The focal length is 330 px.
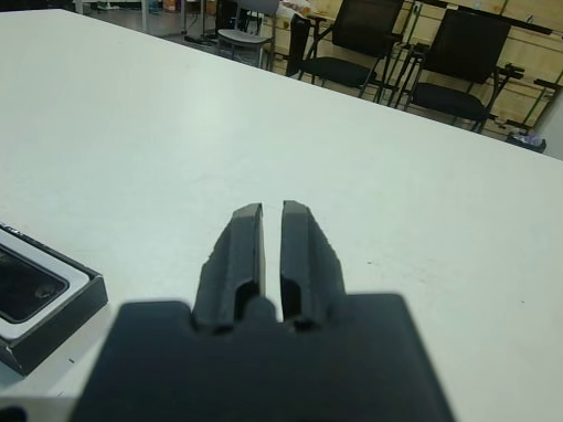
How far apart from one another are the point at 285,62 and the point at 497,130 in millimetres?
1693

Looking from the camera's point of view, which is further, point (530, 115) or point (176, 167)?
point (530, 115)

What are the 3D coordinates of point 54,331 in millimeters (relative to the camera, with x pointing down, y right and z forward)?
(55, -103, 143)

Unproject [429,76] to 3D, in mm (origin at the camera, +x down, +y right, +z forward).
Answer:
(-978, 1082, 2463)

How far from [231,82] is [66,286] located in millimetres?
459

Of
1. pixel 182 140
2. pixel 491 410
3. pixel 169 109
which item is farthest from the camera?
pixel 169 109

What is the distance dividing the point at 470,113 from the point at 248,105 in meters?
2.064

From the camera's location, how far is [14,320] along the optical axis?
0.438 ft

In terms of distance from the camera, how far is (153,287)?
0.190m

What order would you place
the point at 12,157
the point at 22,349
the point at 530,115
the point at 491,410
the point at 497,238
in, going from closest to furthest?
the point at 22,349 < the point at 491,410 < the point at 12,157 < the point at 497,238 < the point at 530,115

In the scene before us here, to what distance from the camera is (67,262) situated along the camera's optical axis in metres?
0.164

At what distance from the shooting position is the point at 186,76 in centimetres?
52.2

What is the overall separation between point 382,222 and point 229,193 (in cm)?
13.7

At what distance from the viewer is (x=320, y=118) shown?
18.76 inches

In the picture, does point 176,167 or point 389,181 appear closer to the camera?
point 176,167

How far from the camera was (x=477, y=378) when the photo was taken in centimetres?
18.3

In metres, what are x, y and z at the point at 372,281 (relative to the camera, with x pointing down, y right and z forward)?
(0.049, 0.063, 0.229)

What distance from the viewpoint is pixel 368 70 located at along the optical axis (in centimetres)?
242.2

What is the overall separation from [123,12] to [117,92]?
194.58 inches

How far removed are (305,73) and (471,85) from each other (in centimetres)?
117.5

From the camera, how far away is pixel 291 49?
2.395 meters

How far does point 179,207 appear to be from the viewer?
0.255 metres

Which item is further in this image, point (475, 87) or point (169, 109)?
point (475, 87)
